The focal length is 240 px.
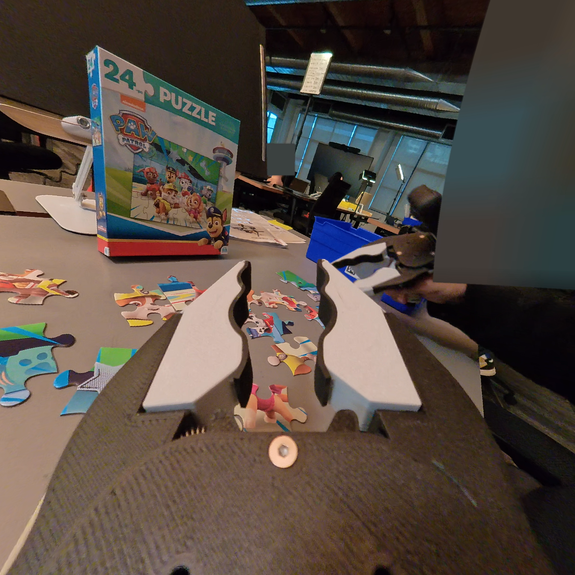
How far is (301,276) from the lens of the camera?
0.485 meters

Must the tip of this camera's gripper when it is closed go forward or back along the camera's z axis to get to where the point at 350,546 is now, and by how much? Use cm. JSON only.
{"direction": "back", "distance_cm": 11.4}

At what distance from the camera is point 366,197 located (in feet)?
14.043

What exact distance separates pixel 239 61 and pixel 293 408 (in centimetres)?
57.9

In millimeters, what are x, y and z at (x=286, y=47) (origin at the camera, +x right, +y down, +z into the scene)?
(-21, -4914, 4938)

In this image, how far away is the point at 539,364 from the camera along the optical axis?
33.7cm

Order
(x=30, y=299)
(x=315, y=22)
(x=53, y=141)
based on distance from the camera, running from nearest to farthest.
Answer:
(x=30, y=299)
(x=53, y=141)
(x=315, y=22)

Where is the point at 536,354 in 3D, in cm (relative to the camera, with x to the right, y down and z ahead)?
(34.5, 9.2, 33.4)

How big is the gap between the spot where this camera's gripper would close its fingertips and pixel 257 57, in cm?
55.3

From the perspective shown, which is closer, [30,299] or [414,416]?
[414,416]

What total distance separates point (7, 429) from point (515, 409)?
2.370 m

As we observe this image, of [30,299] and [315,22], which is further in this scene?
[315,22]

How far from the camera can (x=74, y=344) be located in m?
0.187

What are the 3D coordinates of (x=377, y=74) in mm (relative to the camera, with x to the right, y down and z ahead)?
(1562, -3707, 4202)

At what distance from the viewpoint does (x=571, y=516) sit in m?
0.198

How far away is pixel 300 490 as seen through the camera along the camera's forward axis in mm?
45

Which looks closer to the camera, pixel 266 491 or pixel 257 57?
pixel 266 491

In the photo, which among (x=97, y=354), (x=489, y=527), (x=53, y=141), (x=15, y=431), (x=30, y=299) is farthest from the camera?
(x=53, y=141)

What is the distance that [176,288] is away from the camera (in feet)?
0.985

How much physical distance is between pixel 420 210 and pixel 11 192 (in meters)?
0.607

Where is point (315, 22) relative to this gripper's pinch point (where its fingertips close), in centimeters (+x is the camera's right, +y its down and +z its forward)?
(45.3, -432.5, 379.5)

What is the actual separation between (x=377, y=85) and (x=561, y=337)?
608.3 centimetres

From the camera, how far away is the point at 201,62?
38.8cm

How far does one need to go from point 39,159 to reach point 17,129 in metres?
0.312

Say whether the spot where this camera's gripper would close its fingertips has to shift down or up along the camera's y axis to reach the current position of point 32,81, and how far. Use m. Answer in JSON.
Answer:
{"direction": "up", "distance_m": 0.198}

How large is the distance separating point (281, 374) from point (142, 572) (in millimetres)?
200

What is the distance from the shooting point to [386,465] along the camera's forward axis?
0.048 metres
